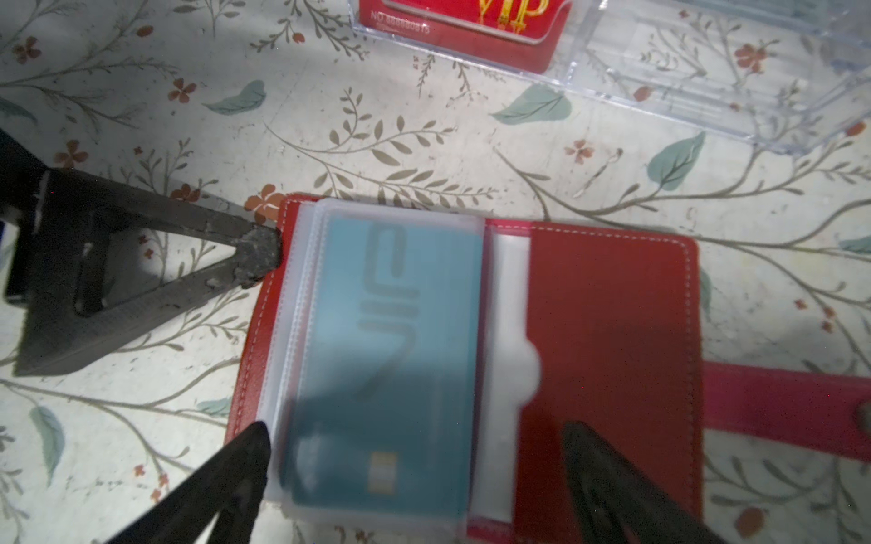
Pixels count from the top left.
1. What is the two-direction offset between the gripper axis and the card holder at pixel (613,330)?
69 mm right, then 21 mm up
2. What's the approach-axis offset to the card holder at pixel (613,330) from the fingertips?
around 23 mm
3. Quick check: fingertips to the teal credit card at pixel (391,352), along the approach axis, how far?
around 16 mm
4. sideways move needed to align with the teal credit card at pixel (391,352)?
8 mm left
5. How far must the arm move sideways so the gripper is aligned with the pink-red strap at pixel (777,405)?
126 mm right
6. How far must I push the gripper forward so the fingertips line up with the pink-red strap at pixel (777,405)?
around 11 mm
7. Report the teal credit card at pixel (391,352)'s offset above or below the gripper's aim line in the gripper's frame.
18 mm up
